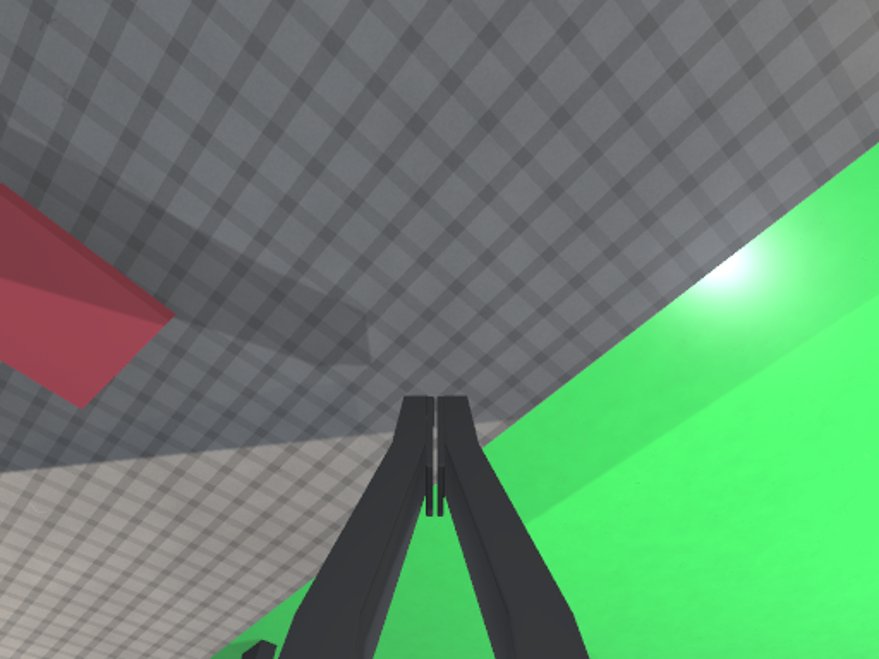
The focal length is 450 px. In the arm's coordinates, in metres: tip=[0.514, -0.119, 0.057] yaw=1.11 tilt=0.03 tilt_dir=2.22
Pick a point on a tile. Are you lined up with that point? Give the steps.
Tile: pixel (66, 306)
Spot straight below the gripper: (434, 379)
Error right in the picture: about -0.117 m
Error up in the picture: about 0.031 m
Picture right, in the arm's axes = (cos(yaw), sin(yaw)) = (cos(1.11), sin(1.11)) = (0.445, 0.896)
Picture up, in the arm's axes = (-sin(yaw), cos(yaw)) = (-0.896, 0.445)
Move = error right * picture right + error up * picture up = -0.117 * (0.445, 0.896) + 0.031 * (-0.896, 0.445) = (-0.080, -0.091) m
Goal = tip + move = (0.514, -0.119) + (-0.080, -0.091) = (0.434, -0.210) m
Distance to move = sqrt((-0.080)^2 + (-0.091)^2) = 0.121 m
Lined up (within 0.02 m)? 0.121 >= 0.02, so no
